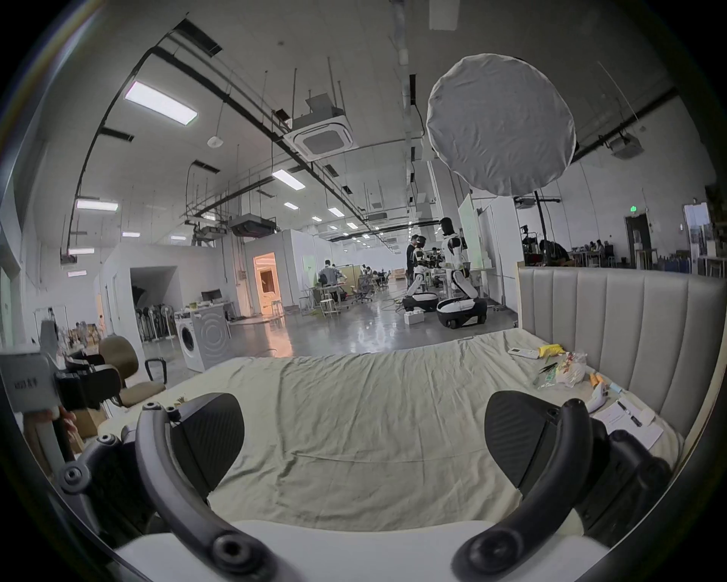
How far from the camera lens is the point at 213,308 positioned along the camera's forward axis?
243.2cm

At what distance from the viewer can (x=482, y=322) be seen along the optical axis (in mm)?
2673

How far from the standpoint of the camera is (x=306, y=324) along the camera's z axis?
16.436ft

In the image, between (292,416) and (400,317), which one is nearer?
(292,416)

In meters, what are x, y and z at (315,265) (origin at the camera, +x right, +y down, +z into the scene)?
(-1.881, -1.005, 8.195)

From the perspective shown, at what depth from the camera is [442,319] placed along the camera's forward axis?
2.908 m

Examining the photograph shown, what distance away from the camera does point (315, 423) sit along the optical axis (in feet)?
1.934

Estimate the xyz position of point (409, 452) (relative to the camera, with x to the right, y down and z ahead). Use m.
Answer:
(0.112, 0.392, 0.419)

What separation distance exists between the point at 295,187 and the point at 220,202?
232.4cm

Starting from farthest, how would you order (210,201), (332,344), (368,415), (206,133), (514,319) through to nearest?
(210,201) > (206,133) > (332,344) > (514,319) > (368,415)

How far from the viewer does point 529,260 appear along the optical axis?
291.6 centimetres

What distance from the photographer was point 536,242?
12.062 ft

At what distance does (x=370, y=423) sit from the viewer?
1.855 feet

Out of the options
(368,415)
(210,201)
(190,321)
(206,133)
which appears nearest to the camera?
(368,415)

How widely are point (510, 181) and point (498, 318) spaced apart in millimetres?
2305

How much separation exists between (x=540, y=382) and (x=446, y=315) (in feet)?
7.686

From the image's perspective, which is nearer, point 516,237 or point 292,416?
point 292,416

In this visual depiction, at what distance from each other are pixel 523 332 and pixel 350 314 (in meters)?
4.659

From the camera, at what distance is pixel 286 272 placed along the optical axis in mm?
7378

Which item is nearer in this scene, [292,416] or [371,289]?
[292,416]

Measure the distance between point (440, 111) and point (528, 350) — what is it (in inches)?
49.20

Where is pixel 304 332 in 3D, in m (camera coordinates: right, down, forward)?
(-1.229, 0.846, 4.300)

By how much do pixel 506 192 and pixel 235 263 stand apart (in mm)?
8254
